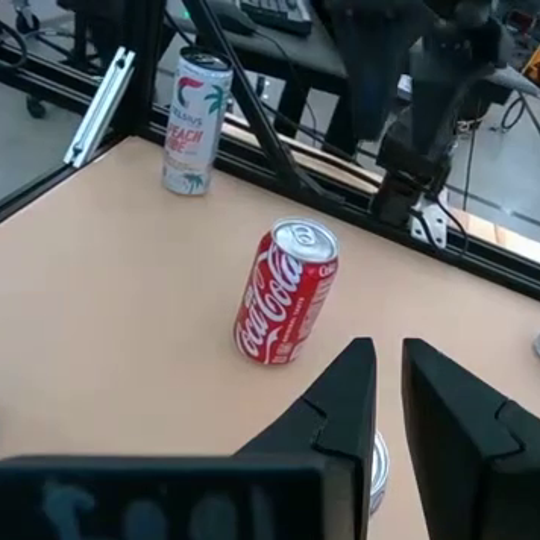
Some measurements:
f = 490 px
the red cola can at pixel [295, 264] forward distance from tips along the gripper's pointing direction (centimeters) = 24
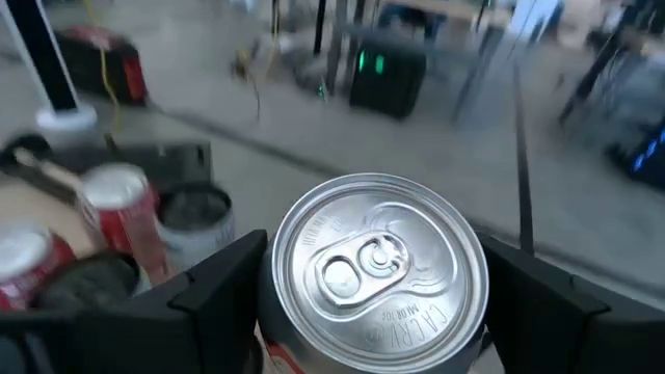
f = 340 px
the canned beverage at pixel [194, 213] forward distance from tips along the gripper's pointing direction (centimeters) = 13
